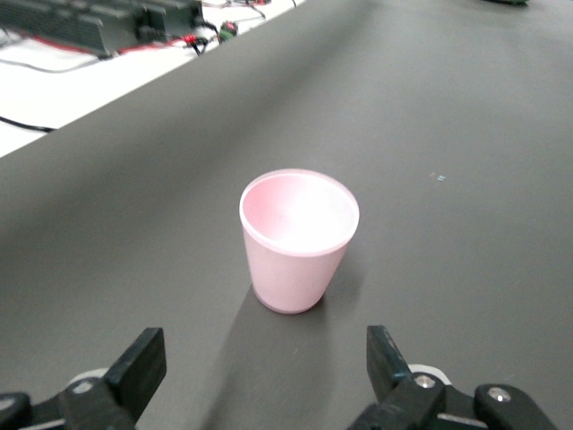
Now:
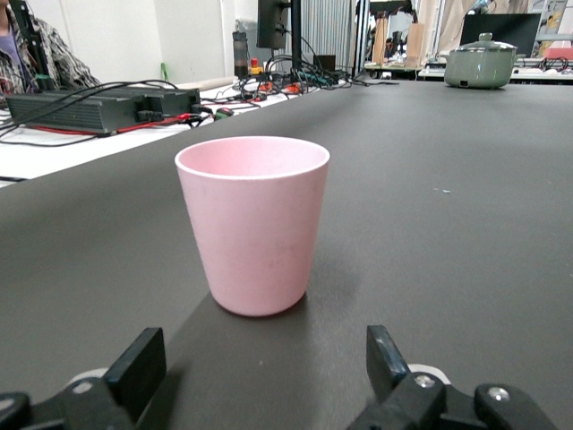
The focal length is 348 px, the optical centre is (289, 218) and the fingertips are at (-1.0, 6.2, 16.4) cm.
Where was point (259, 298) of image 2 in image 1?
[290, 296]
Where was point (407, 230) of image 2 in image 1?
[403, 226]
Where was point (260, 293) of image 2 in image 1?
[292, 291]
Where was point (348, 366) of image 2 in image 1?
[353, 361]
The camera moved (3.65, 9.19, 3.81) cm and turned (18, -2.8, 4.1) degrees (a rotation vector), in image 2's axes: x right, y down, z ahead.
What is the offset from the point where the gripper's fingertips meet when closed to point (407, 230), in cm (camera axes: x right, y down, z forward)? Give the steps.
Same point in image 1: (403, 226)
Lens distortion: small
Corrected for the turn = (403, 226) rotated by (-18, 2.8, -4.1) degrees = (434, 331)
Disparity in y = 331 - 230 = 101 px
Pixels from centre = 331 - 218 = 113 px
Depth = (focal length * move down - pixels from centre * move ahead) / disparity = (348 * 9.19 - 113 * 3.81) / 101 = (3198.12 - 430.53) / 101 = 2767.59 / 101 = 27.4 cm
Right of the camera = (x - centre x) * depth / focal length = (407 - 289) * 27.4 / 348 = 9.3 cm
Down from the camera = (y - centre y) * depth / focal length = (230 - 218) * 27.4 / 348 = 0.9 cm
From the fingertips = (right, down, depth) - fingertips = (9.3, 0.9, 27.4) - (-1.0, 6.2, 16.4) = (10.3, -5.3, 11.0) cm
Is that point where the fingertips would close? no
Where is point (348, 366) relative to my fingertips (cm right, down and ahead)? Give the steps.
Same point in image 1: (353, 361)
Lens distortion: small
Corrected for the turn = (353, 361) rotated by (-18, 2.8, -4.1) degrees = (403, 509)
Disparity in y = 509 - 366 = 143 px
Pixels from centre = 509 - 218 = 291 px
Depth = (focal length * move down - pixels from centre * move ahead) / disparity = (348 * 9.19 - 291 * 3.81) / 143 = (3198.12 - 1108.71) / 143 = 2089.41 / 143 = 14.6 cm
Right of the camera = (x - centre x) * depth / focal length = (348 - 289) * 14.6 / 348 = 2.5 cm
Down from the camera = (y - centre y) * depth / focal length = (366 - 218) * 14.6 / 348 = 6.2 cm
From the fingertips = (right, down, depth) - fingertips = (2.5, 6.2, 14.6) - (-1.0, 6.2, 16.4) = (3.5, 0.0, -1.8) cm
Is that point where the fingertips would close? maybe
